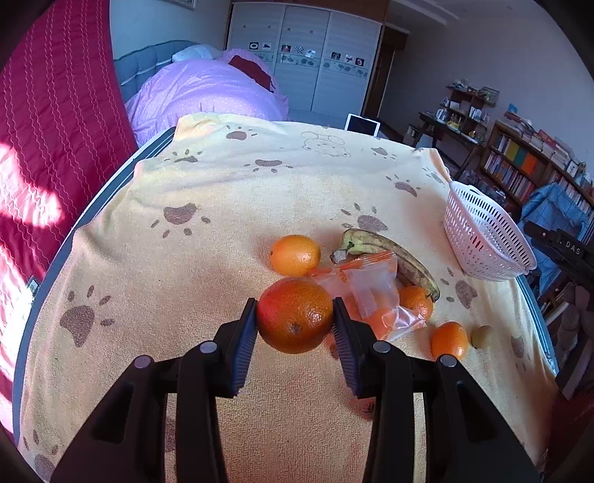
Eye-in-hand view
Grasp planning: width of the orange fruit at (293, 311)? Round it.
4 cm
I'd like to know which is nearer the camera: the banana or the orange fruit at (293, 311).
the orange fruit
